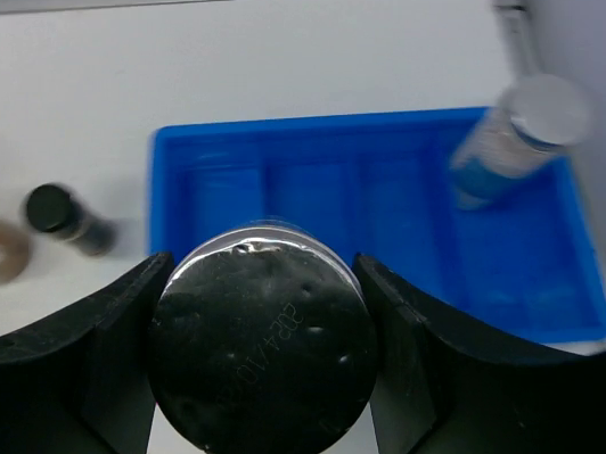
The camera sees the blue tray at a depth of 18 inches.
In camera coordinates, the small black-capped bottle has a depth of 13 inches.
